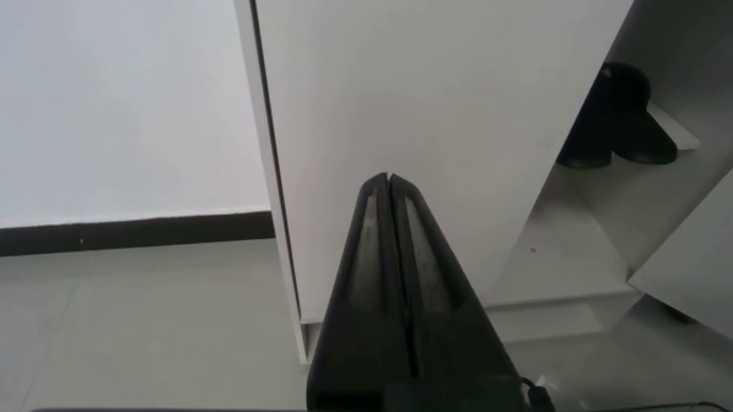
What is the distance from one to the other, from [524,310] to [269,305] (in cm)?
42.4

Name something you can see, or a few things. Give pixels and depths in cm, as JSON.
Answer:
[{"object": "black slippers", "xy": [615, 134], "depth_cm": 45.4}]

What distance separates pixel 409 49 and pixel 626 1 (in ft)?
0.46

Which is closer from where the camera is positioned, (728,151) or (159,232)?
(728,151)

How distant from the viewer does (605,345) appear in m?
0.66

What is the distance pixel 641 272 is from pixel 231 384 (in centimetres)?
59.6

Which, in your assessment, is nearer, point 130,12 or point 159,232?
point 130,12

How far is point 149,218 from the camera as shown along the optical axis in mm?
698

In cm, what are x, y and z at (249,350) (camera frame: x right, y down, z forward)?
(-18.2, 22.5, 62.4)

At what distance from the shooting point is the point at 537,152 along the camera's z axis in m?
0.34

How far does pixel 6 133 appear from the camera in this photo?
55.7cm

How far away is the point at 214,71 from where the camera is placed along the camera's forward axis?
0.53 m

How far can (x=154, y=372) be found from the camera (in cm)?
59.5

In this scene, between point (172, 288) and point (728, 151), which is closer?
point (728, 151)

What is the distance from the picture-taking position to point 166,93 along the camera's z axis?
547 millimetres

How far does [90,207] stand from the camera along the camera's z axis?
668 millimetres

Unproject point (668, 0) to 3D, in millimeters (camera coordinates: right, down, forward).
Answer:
(371, -253, 503)

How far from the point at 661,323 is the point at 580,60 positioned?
620 millimetres
